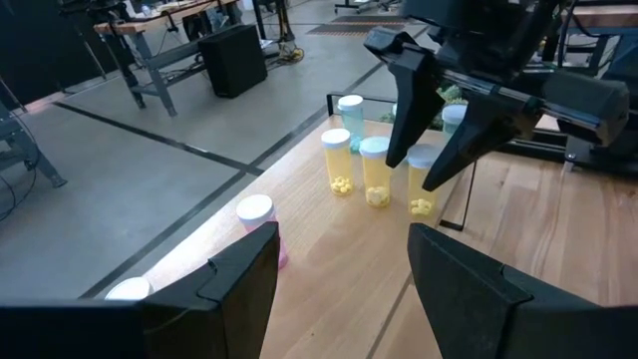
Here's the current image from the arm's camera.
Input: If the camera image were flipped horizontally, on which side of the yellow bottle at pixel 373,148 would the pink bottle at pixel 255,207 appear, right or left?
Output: right
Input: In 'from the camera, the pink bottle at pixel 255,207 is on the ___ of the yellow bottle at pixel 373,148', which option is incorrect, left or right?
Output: right
